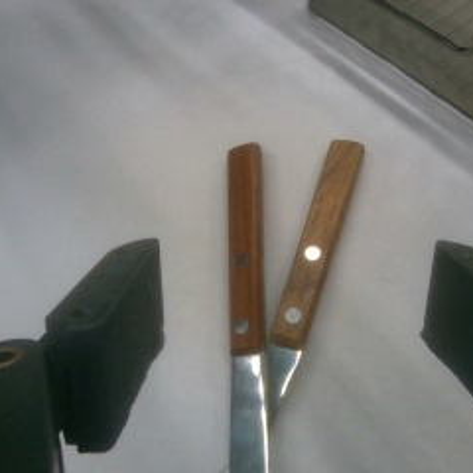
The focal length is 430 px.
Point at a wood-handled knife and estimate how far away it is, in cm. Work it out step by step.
Position in the image: (249, 393)
Edge pixels: (231, 308), (263, 308)
Size in the image = 263 - 231 = 32 px
Real size ~ 1.2 cm
Distance from the camera = focal length * real size / size in the image = 430 * 1.2 / 32 = 16.1 cm
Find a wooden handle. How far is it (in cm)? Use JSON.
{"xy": [337, 176], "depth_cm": 18.7}
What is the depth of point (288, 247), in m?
0.186
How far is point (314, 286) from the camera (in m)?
0.164
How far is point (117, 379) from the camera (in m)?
0.073
